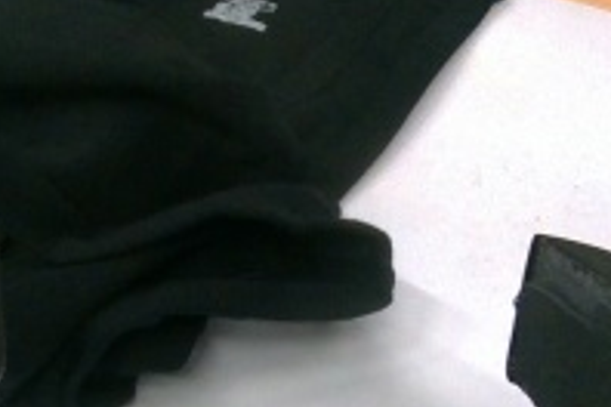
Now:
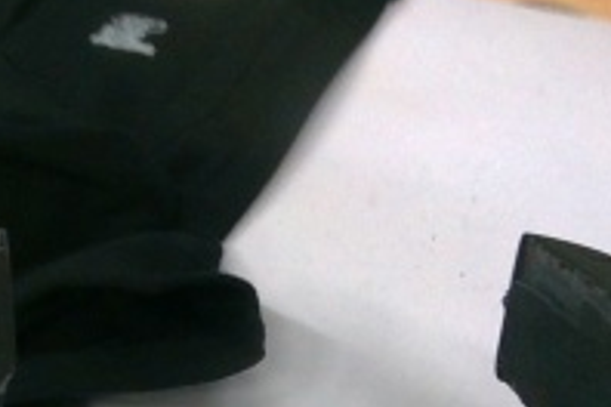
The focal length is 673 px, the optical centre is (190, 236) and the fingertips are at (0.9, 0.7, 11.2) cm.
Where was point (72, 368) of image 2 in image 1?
[221, 294]
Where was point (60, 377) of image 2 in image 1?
[211, 301]
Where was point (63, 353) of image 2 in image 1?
[214, 279]
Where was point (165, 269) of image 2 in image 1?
[304, 213]
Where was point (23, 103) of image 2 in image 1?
[181, 52]
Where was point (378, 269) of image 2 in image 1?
[483, 242]
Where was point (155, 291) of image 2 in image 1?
[299, 230]
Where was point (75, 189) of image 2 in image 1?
[220, 136]
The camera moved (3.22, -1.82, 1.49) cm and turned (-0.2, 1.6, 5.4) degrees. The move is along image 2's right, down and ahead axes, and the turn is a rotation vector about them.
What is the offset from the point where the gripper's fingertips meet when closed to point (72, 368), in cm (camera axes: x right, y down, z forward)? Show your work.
Same point in image 1: (221, 294)
Lens distortion: small
Without the rotation = (221, 294) rotated by (0.2, -1.6, -5.4) degrees = (207, 289)
Disparity in x = 207 - 72 = 135 px
Pixels from centre = 207 - 190 = 17 px
Depth = (focal length * move right - pixels from centre * move ahead) / disparity = (673 * 3.22 - 17 * 1.49) / 135 = (2167.06 - 25.33) / 135 = 2141.73 / 135 = 15.9 cm
Right of the camera = (x - centre x) * depth / focal length = (72 - 190) * 15.9 / 673 = -2.8 cm
Down from the camera = (y - centre y) * depth / focal length = (368 - 236) * 15.9 / 673 = 3.1 cm
Offset = (right, down, depth) - fingertips = (-2.8, 3.1, 15.9) - (0.9, 0.7, 11.2) = (-3.7, 2.4, 4.7) cm
Between the fingers? no
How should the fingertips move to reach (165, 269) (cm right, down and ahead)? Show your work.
Same point in image 1: (304, 213)
Lens distortion: small
Without the rotation = (304, 213) rotated by (0.2, -1.6, -5.4) degrees = (282, 201)
Disparity in x = 282 - 165 = 117 px
Pixels from centre = 282 - 190 = 92 px
Depth = (focal length * move right - pixels from centre * move ahead) / disparity = (673 * 3.22 - 92 * 1.49) / 117 = (2167.06 - 137.08) / 117 = 2029.98 / 117 = 17.4 cm
Right of the camera = (x - centre x) * depth / focal length = (165 - 190) * 17.4 / 673 = -0.6 cm
Down from the camera = (y - centre y) * depth / focal length = (269 - 236) * 17.4 / 673 = 0.9 cm
Offset = (right, down, depth) - fingertips = (-0.6, 0.9, 17.4) - (0.9, 0.7, 11.2) = (-1.5, 0.2, 6.2) cm
Between the fingers? no
